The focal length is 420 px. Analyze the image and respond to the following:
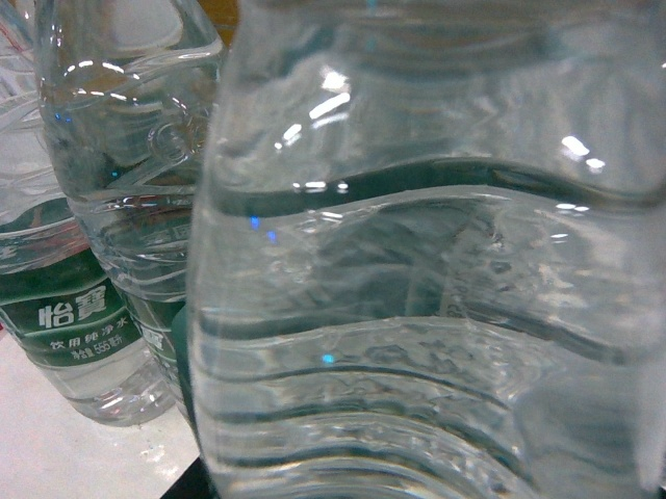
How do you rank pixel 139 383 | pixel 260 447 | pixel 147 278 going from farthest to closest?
pixel 139 383 → pixel 147 278 → pixel 260 447

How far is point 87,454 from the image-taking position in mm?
210

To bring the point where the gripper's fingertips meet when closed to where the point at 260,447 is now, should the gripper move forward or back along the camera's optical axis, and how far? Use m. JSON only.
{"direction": "back", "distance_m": 0.034}

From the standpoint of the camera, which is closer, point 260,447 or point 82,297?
point 260,447

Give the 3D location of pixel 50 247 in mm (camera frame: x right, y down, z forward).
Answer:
(-100, -4, 143)

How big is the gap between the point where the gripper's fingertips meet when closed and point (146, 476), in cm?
16.6

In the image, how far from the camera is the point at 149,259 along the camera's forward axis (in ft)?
0.42

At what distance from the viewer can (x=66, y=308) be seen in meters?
0.16

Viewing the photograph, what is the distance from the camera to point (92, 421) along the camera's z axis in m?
0.22

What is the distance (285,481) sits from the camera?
7.4 cm

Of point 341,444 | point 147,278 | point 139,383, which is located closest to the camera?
point 341,444

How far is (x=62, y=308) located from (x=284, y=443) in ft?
0.42

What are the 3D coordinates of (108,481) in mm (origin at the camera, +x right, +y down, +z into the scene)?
(-111, 108, 200)

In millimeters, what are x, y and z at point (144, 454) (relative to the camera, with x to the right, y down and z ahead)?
(-99, 99, 209)

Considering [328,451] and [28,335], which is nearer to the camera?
[328,451]

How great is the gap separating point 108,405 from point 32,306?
7.8 cm

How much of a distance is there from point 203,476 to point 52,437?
0.700 ft

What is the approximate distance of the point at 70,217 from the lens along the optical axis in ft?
0.46

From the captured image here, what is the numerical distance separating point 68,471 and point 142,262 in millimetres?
147

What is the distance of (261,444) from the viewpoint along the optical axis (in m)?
0.07

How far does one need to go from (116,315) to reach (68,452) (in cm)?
9.7

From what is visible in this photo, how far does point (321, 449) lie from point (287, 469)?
0.041ft

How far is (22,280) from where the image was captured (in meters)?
0.15

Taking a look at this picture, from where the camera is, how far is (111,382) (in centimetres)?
19.3

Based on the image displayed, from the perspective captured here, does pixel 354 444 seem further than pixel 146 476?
No

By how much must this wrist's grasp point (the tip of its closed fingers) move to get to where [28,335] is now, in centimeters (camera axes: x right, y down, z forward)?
(-13.0, 0.7, 6.1)
